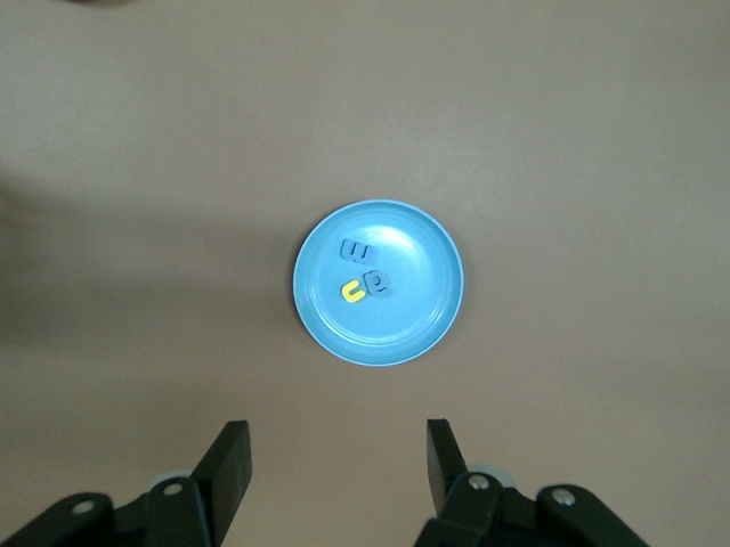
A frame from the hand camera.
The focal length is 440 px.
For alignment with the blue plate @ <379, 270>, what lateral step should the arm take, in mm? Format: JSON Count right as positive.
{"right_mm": 28}
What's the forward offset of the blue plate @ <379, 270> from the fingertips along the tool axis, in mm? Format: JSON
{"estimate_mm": 368}
